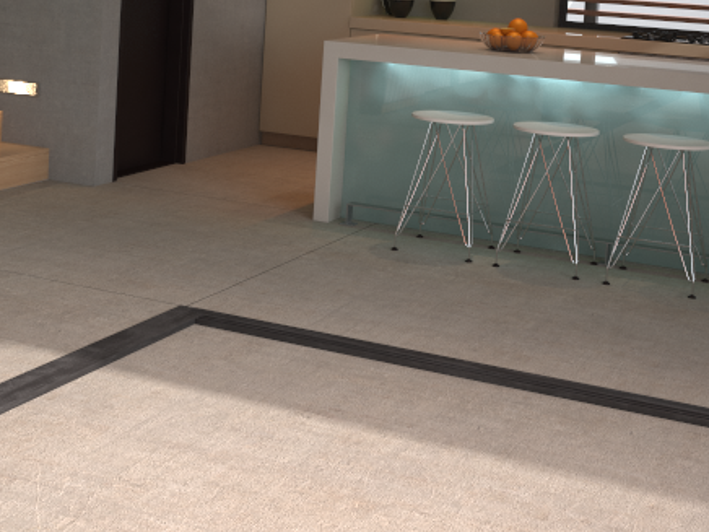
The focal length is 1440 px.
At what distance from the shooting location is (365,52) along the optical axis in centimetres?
696

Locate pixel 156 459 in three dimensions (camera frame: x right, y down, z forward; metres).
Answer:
(-0.54, 0.52, 3.99)

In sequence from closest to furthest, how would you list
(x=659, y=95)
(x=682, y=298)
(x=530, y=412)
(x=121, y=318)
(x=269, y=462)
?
(x=269, y=462)
(x=530, y=412)
(x=121, y=318)
(x=682, y=298)
(x=659, y=95)

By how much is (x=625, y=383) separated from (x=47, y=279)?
2229mm

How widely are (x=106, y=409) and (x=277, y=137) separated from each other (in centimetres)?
535

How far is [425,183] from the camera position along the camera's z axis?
6844mm

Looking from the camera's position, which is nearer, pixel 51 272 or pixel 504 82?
pixel 51 272

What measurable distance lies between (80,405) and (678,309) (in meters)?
2.71

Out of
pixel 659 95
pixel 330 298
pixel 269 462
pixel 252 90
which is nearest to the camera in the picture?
pixel 269 462

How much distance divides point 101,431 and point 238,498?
57 cm

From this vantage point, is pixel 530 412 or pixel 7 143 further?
pixel 7 143

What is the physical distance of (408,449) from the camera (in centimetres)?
425

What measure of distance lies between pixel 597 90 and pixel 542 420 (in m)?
2.55

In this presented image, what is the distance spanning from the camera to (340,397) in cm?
465

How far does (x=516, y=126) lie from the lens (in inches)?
254

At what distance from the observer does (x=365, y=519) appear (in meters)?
3.74

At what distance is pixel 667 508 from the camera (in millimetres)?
4011

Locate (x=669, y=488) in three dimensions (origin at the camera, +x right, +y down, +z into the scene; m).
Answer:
(0.84, 0.59, 4.15)

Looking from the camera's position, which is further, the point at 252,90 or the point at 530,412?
the point at 252,90

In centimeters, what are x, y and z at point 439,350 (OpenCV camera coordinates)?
(29, 29, 518)

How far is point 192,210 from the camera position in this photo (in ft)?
23.7

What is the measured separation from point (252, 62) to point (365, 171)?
7.55ft

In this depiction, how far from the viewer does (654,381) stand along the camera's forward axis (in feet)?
16.6
